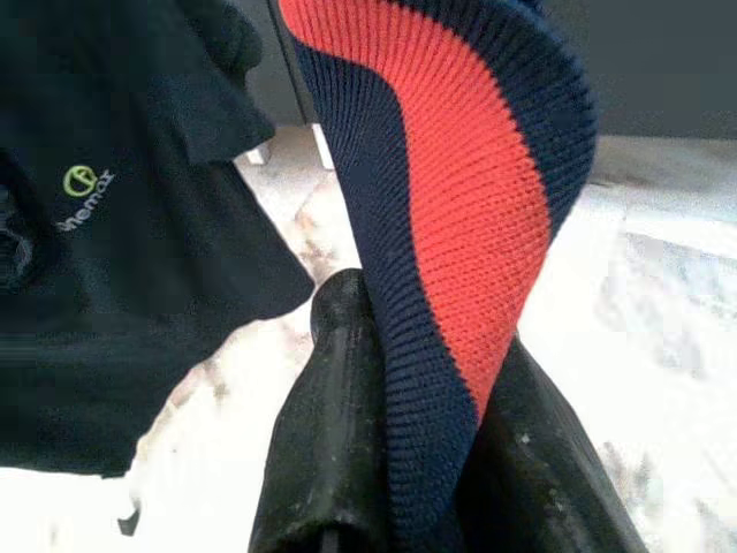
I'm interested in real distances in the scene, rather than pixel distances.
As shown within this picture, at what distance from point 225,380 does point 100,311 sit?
1.498 ft

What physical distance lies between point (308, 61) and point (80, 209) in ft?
1.109

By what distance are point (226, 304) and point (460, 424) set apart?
0.475 meters

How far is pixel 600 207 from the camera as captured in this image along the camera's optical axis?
88.8 cm

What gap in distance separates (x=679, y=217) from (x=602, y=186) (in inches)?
5.74

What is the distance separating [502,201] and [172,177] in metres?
0.373

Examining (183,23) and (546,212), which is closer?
(546,212)

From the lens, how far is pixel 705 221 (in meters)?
0.844

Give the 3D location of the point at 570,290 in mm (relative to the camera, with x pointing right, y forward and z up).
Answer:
(349, 810, -23)

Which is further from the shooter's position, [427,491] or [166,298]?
[166,298]

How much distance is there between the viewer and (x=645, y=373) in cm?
71.9

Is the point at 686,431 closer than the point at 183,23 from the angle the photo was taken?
No

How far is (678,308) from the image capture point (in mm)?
770

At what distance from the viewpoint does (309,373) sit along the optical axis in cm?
6.7

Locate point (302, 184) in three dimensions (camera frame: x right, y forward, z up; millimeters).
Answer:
(-150, 1023, 204)

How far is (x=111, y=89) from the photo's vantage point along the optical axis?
306 mm

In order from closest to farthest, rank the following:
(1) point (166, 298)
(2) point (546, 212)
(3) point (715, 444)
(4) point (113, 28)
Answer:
(2) point (546, 212)
(4) point (113, 28)
(1) point (166, 298)
(3) point (715, 444)

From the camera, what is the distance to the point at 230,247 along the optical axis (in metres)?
0.457

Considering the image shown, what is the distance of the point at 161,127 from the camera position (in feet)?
1.128

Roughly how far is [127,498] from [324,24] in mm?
855

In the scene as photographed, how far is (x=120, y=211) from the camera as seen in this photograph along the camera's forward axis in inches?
14.16

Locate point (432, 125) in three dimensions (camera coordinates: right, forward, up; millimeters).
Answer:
(8, 57, 19)

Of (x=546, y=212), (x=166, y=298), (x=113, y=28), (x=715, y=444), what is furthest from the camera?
(x=715, y=444)
